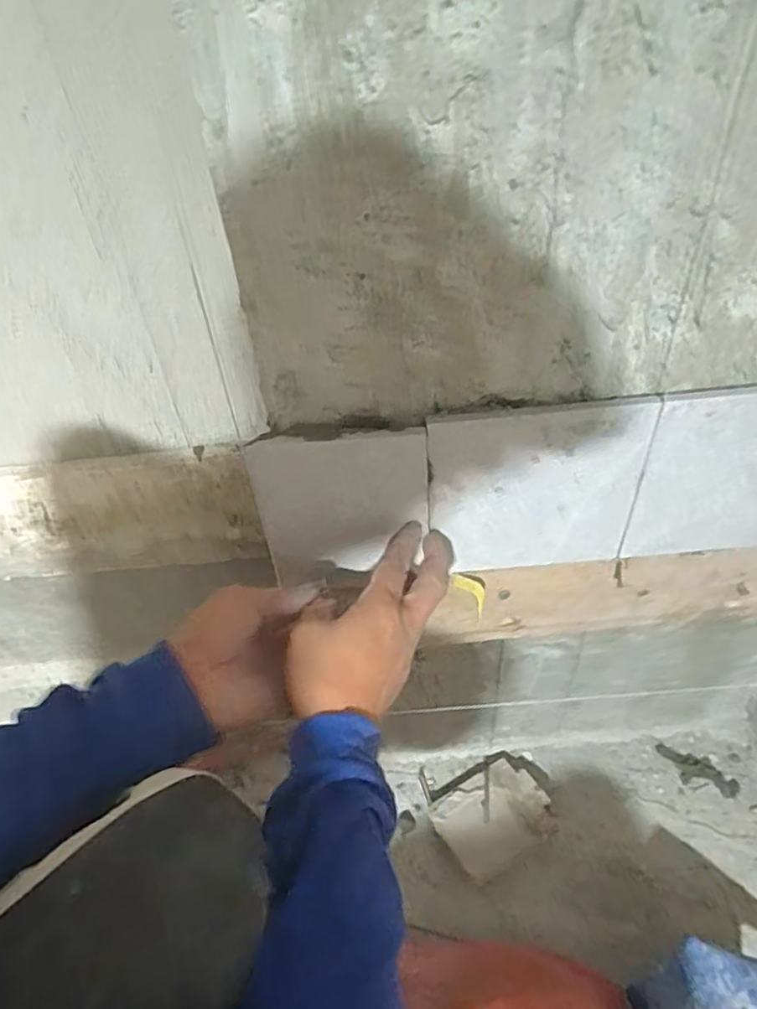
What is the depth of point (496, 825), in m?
0.679
